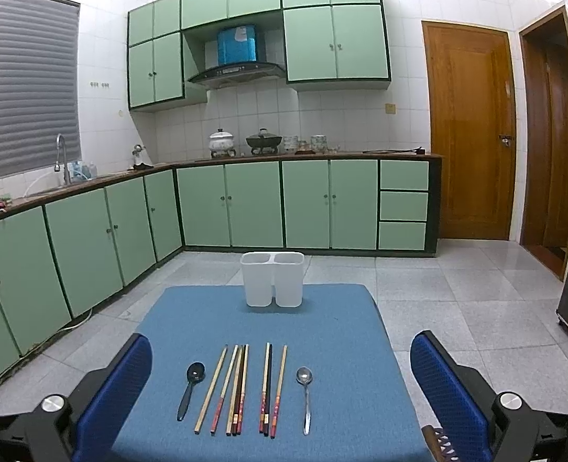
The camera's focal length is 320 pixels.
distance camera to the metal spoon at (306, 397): 1.6 ft
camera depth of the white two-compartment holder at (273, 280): 2.5 ft
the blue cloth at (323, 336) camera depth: 2.2 ft
